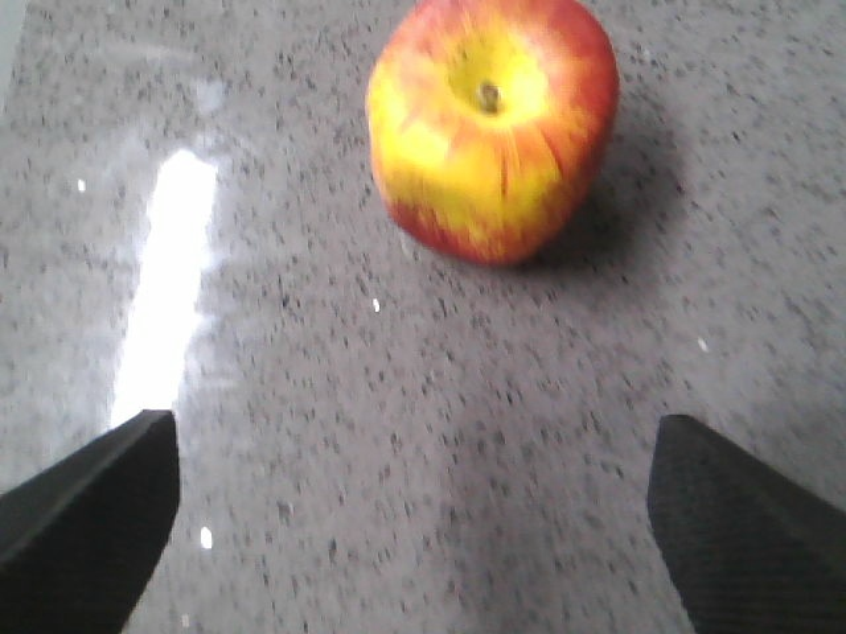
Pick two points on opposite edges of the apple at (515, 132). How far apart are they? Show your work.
Real span ≈ 6.0 cm
Endpoints: (369, 132), (610, 132)
Span in pixels = 610 - 369 = 241 px
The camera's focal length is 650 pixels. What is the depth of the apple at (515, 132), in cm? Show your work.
Depth = focal length · real span / span in pixels = 650 · 6.0 / 241 = 16.2 cm
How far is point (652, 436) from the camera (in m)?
0.199
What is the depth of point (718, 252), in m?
0.217
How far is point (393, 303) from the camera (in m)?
0.216
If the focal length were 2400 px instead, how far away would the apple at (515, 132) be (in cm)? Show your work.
Depth = focal length · real span / span in pixels = 2400 · 6.0 / 241 = 59.8 cm
